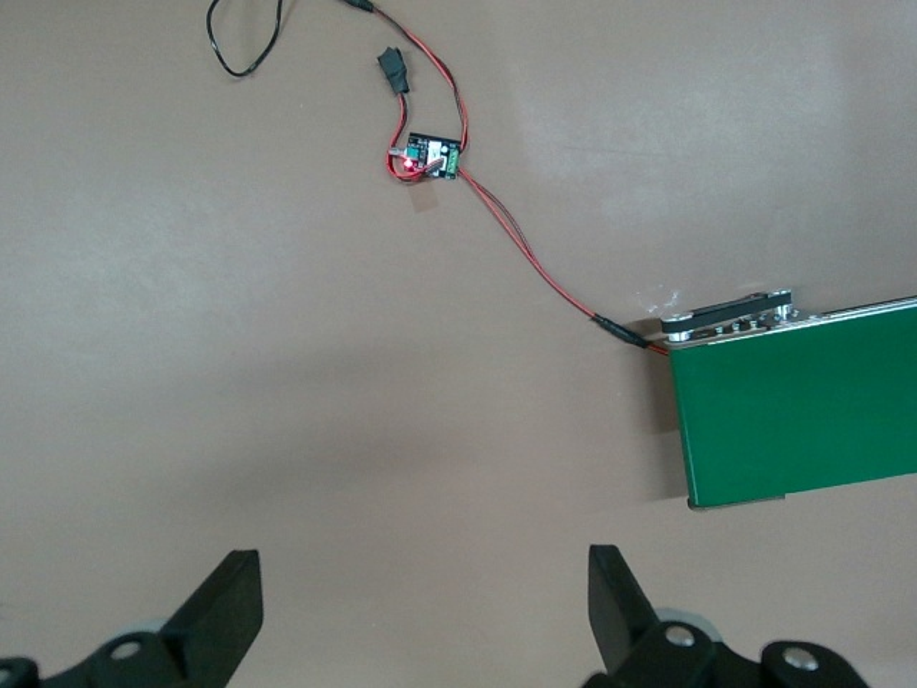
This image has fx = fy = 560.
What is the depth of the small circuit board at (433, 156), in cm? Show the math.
True span ≈ 5.0 cm
Edges: (404, 151), (458, 161)
Span in the image = sqrt((458 - 404)^2 + (161 - 151)^2) = 55 px
Depth = focal length * true span / span in the image = 560 * 5.0 / 55 = 50.9 cm
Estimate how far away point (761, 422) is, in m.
0.480
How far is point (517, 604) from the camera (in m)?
0.606
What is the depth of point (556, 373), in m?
0.553
